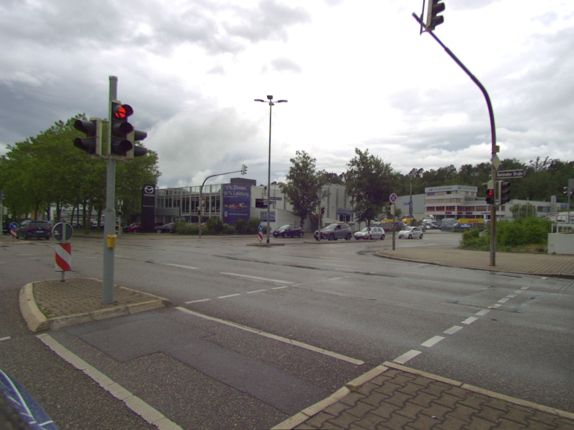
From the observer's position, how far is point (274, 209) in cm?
4931

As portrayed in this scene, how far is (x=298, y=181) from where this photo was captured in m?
49.0

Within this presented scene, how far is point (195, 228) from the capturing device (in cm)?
3964

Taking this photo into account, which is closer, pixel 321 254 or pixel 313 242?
pixel 321 254

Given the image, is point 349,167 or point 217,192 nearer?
point 217,192

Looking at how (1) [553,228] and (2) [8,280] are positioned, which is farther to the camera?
(1) [553,228]

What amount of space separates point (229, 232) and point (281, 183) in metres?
12.9

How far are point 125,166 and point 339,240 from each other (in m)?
27.3

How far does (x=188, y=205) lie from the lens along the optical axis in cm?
5414

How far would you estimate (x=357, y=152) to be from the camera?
5645 cm

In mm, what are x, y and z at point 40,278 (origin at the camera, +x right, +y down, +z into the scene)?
(-6226, 1565, 9295)

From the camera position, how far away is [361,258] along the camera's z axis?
15811mm

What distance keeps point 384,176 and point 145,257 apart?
45.1m

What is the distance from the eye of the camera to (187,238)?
119 ft

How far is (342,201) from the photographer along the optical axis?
62.2m

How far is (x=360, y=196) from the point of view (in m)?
59.1

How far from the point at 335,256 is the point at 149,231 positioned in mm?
34576

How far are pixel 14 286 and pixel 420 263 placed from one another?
12.8 metres

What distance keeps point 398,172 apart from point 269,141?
3426 centimetres

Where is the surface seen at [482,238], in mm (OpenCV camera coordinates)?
(13927, 1612, 24978)

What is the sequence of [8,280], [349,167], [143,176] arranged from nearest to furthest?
[8,280] → [143,176] → [349,167]

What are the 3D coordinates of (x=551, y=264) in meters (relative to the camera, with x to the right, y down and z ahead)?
(9.22, 1.69, 12.13)

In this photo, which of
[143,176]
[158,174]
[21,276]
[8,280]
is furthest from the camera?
[158,174]
